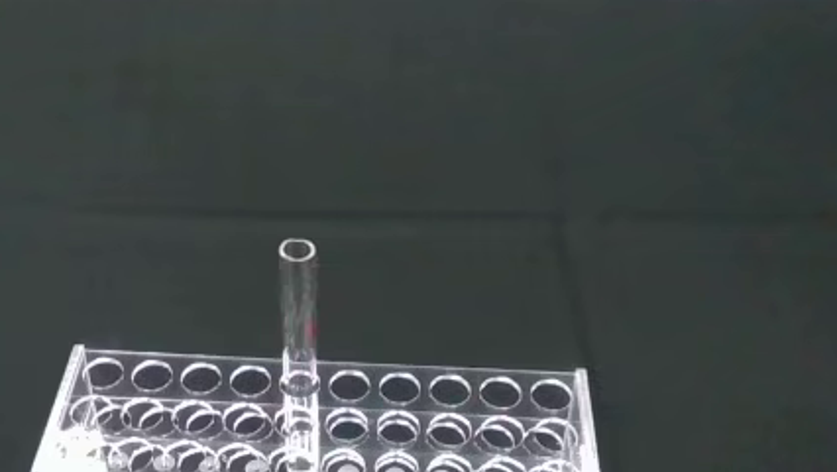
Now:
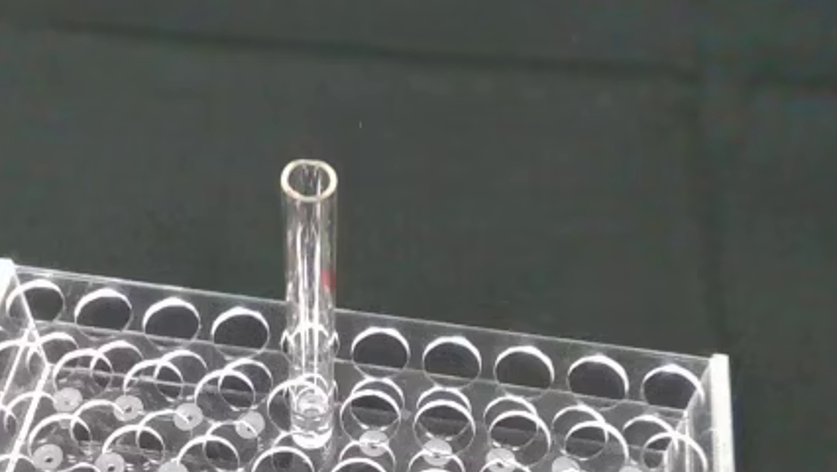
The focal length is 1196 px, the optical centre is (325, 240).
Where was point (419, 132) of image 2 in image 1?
[363, 266]
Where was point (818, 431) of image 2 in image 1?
[667, 442]
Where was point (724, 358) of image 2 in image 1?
[584, 371]
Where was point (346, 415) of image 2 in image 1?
[329, 435]
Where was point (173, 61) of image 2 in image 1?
[175, 230]
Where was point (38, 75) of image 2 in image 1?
[73, 246]
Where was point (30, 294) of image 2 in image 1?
[98, 367]
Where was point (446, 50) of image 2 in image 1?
[379, 210]
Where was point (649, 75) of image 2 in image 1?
[528, 218]
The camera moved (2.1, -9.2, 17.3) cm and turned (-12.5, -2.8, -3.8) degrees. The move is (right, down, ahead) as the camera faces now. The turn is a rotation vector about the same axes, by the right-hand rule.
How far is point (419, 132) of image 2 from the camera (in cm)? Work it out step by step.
In image 1: (363, 266)
Lens distortion: small
Corrected for the turn = (363, 266) rotated by (12.5, 2.8, 3.8) degrees = (430, 6)
Parallax in y = 6 - 132 = -126 px
Pixels from centre = 6 - 240 = -234 px
Depth = (focal length · move down - pixels from centre · move ahead) / parallax = (1196 · (-9.2) - (-234) · 17.3) / (-126) = (-11003.2 - (-4048.2)) / (-126) = -6955 / (-126) = 55.2 cm
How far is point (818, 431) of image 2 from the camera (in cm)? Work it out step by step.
In image 1: (667, 442)
Lens distortion: small
Corrected for the turn = (667, 442) rotated by (12.5, 2.8, 3.8) degrees = (720, 204)
Parallax in y = 204 - 431 = -227 px
Pixels from centre = 204 - 240 = -36 px
Depth = (focal length · move down - pixels from centre · move ahead) / parallax = (1196 · (-9.2) - (-36) · 17.3) / (-227) = (-11003.2 - (-622.8)) / (-227) = -10380.4 / (-227) = 45.7 cm
